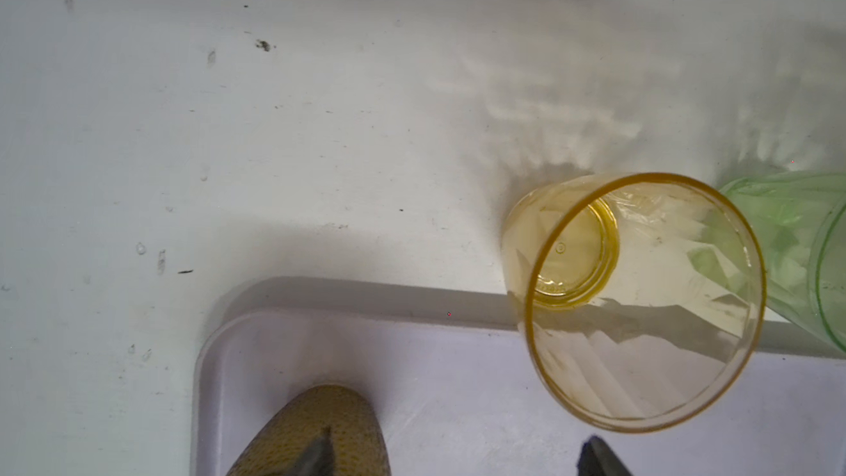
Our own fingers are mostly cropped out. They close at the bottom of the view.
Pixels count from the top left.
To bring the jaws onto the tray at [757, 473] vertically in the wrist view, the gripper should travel 161 mm down.
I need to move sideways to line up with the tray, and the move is 185 mm right.
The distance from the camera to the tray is 260 mm.
